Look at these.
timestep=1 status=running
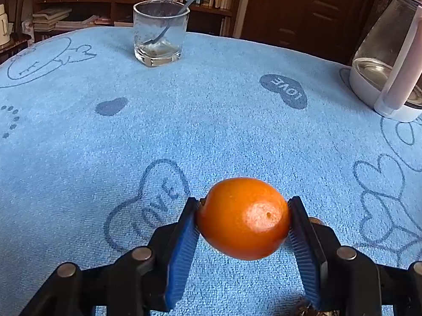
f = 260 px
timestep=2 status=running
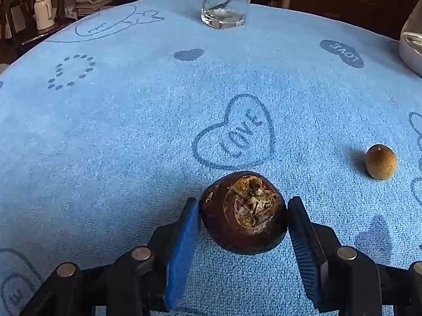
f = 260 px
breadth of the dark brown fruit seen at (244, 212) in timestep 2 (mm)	37
